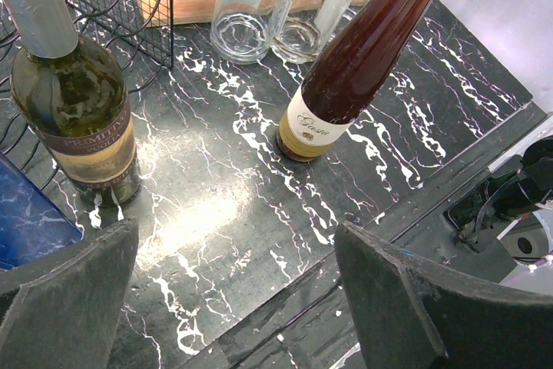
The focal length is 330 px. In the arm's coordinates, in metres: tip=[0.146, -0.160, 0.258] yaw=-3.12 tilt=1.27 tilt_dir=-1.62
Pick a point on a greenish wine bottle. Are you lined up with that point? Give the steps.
Greenish wine bottle: at (68, 88)
Where the gripper would land, going straight down: (193, 285)
Error right in the image ≈ -0.099 m
Error up in the image ≈ 0.097 m
Image right, in the arm's axes = (cos(yaw), sin(yaw)) = (cos(-3.12), sin(-3.12)) = (-1.000, -0.022)
Image up, in the arm's axes = (-sin(yaw), cos(yaw)) = (0.022, -1.000)
Move = error right * image right + error up * image up = -0.099 * (-1.000, -0.022) + 0.097 * (0.022, -1.000) = (0.101, -0.095) m
New position = tip + move = (0.146, -0.160) + (0.101, -0.095) = (0.247, -0.255) m
Length of the move = sqrt(0.101^2 + (-0.095)^2) = 0.139 m
Lined up (within 0.02 m)? 0.139 >= 0.02, so no
